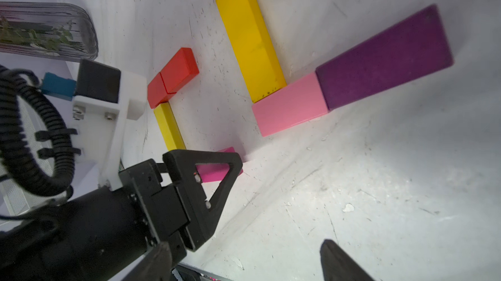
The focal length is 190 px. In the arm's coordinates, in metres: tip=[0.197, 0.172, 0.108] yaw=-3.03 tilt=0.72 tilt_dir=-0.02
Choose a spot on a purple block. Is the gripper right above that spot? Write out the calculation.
Purple block: at (386, 58)
Where the gripper would land: (318, 174)
Offset right in the image ~ 0.031 m
Offset up in the image ~ 0.085 m
Image right, in the arm's axes = (cos(yaw), sin(yaw)) = (cos(-3.03), sin(-3.03)) = (-0.994, -0.111)
Image up, in the arm's axes = (-sin(yaw), cos(yaw)) = (0.111, -0.994)
Move = offset right * image right + offset up * image up = 0.031 * (-0.994, -0.111) + 0.085 * (0.111, -0.994) = (-0.021, -0.088) m
New position = tip + move = (0.197, 0.172) + (-0.021, -0.088) = (0.176, 0.084) m
Distance to move = sqrt((-0.021)**2 + (-0.088)**2) = 0.090 m
Lined up (within 0.02 m)? 0.090 >= 0.02, so no
